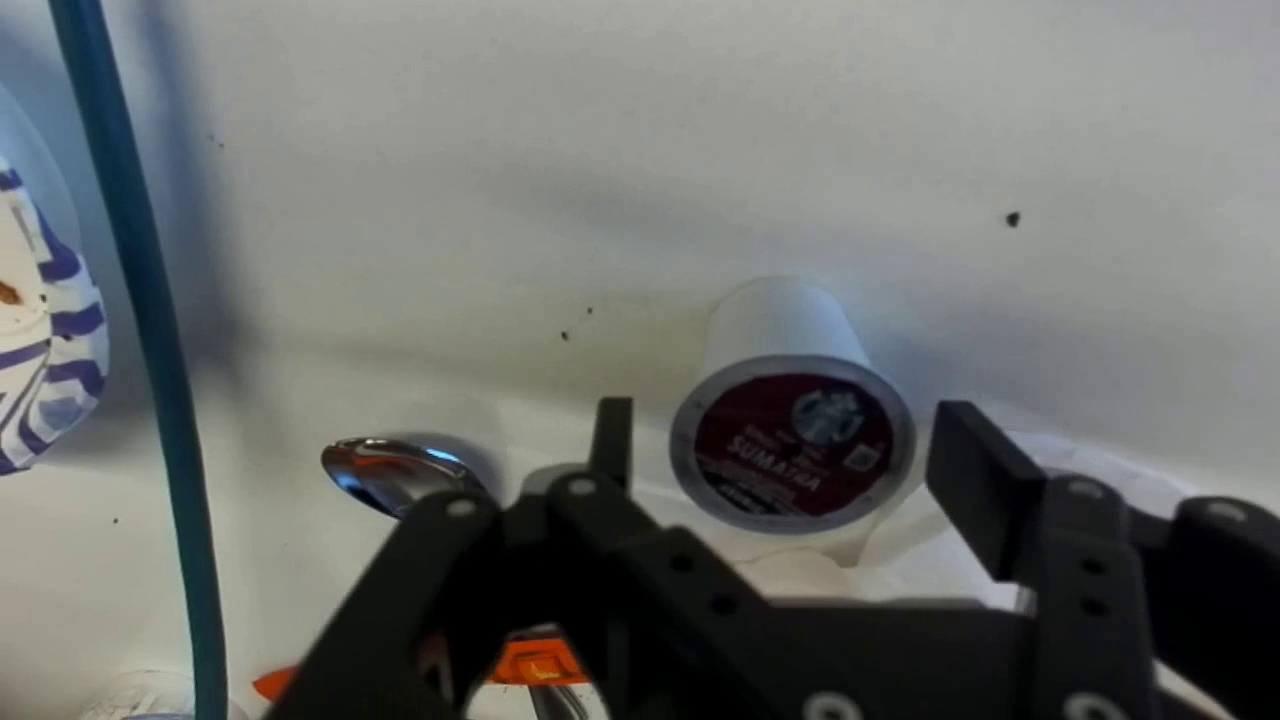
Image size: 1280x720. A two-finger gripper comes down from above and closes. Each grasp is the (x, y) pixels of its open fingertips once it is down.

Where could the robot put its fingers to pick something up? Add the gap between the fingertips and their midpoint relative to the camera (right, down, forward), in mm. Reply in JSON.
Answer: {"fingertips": [[320, 414], [498, 473]], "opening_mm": 54, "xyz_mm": [-68, 24, 215]}

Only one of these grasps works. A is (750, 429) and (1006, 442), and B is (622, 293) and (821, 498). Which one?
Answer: B

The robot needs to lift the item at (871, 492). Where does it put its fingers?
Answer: [[632, 387], [937, 361]]

